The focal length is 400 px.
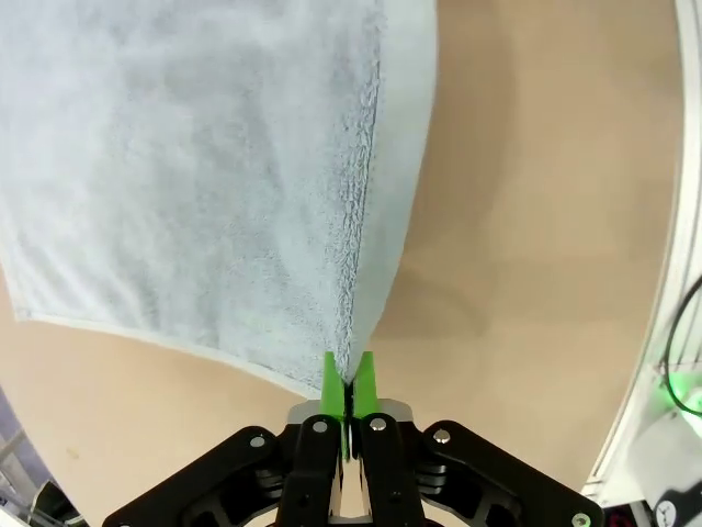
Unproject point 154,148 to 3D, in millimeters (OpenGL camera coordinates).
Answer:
(-104, 64, -187)

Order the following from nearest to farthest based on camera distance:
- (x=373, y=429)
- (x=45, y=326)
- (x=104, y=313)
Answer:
1. (x=373, y=429)
2. (x=104, y=313)
3. (x=45, y=326)

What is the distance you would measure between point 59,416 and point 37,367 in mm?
61

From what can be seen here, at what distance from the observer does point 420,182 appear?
0.575 ft

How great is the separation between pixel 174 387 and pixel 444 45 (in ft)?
0.855

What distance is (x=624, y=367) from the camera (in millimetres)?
192

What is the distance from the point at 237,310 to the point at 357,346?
0.332 ft

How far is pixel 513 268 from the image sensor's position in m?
0.183

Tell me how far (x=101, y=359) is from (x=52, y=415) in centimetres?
15.3

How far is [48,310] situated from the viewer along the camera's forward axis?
246 millimetres

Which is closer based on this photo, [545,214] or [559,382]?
[545,214]

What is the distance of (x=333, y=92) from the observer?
0.164 meters

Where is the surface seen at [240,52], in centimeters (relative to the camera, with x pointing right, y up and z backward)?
(-5.1, 10.2, -16.3)

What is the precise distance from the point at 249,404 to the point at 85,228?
0.511 ft

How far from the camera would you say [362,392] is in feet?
0.398

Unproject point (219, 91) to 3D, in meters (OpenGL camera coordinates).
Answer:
(-0.063, 0.086, -0.172)

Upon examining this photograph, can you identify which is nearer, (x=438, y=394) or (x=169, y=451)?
(x=438, y=394)

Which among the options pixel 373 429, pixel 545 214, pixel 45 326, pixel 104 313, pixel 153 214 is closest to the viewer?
pixel 373 429

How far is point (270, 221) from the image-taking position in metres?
0.193

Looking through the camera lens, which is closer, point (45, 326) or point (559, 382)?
point (559, 382)

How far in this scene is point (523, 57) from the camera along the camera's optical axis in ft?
0.479

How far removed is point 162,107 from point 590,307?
247mm

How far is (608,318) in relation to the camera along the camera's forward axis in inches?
7.24
